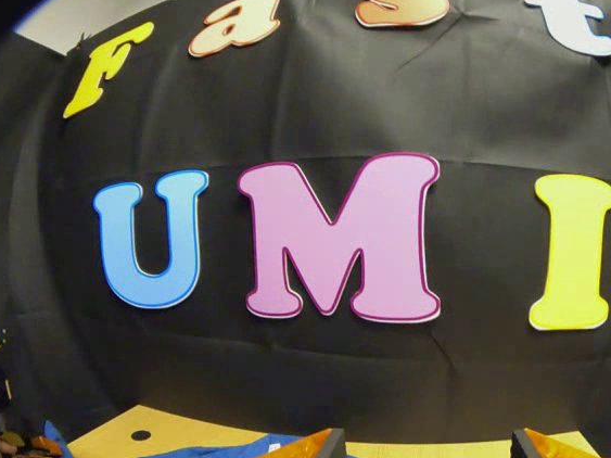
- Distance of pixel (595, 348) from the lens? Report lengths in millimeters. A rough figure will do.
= 438
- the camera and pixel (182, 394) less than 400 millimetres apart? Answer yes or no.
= no
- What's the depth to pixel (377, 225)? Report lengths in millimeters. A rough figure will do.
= 569
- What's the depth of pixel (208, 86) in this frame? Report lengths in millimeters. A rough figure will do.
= 696
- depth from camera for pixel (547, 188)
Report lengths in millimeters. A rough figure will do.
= 489
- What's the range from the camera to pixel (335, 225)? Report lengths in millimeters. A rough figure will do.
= 591
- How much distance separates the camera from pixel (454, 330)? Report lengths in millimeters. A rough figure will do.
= 527
